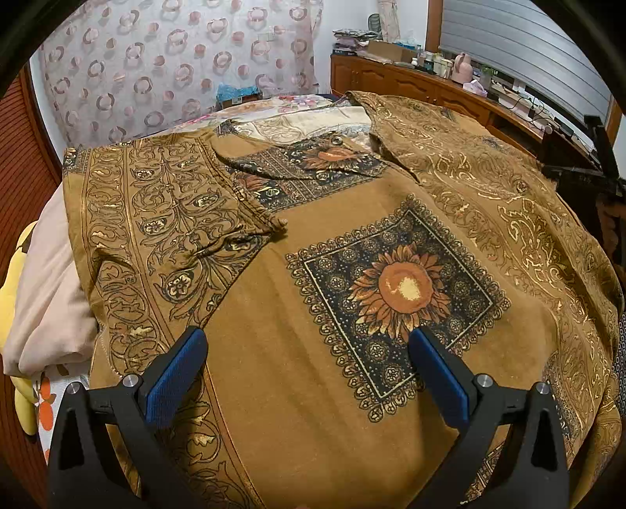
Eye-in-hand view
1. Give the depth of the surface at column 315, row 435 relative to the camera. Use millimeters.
85 millimeters
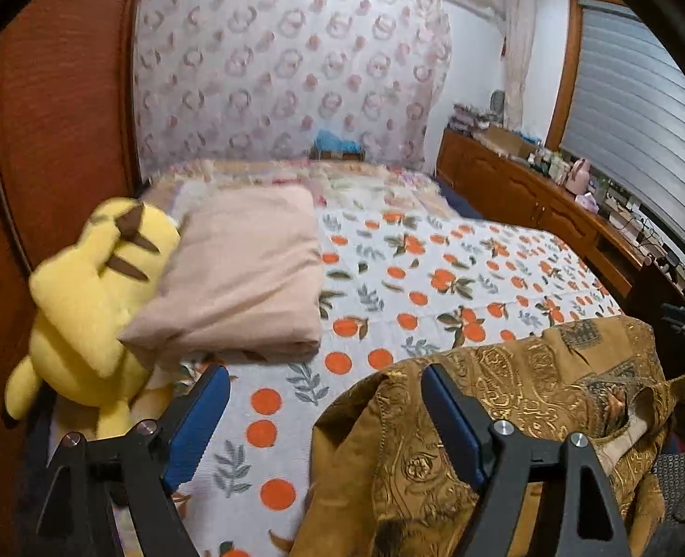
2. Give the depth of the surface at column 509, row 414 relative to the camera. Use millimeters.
184 millimeters
